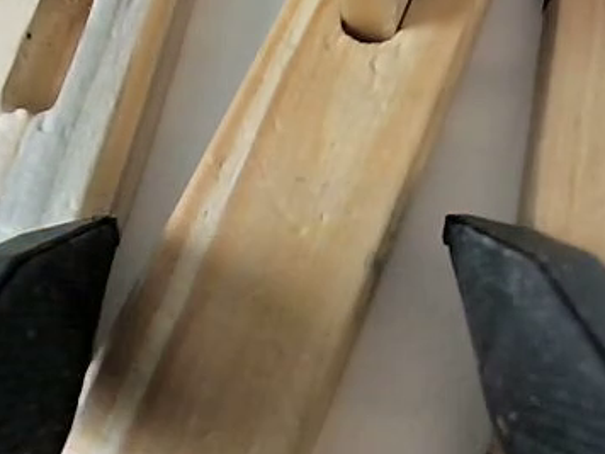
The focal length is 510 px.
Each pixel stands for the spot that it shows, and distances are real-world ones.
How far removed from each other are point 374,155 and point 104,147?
0.053m

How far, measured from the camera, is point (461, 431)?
9.9 centimetres

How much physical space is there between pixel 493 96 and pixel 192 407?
9.2 centimetres

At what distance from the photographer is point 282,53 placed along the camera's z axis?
10.7 centimetres

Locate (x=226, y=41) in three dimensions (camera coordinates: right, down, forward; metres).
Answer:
(-0.019, -0.047, 0.128)

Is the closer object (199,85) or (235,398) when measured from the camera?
(235,398)

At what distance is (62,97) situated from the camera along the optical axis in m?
0.104

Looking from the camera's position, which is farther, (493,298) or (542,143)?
(542,143)

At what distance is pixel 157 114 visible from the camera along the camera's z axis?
12.0 centimetres

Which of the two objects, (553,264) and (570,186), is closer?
(553,264)

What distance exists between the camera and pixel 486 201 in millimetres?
113

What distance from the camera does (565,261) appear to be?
0.071 m

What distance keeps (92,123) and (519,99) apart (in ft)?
0.310

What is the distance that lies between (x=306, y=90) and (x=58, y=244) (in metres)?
0.055

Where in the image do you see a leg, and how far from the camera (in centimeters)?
(318, 128), 10.1 centimeters

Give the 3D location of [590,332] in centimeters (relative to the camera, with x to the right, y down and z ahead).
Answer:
(3.3, 1.2, 6.0)

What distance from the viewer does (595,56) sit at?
0.354ft

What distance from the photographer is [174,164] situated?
0.119m
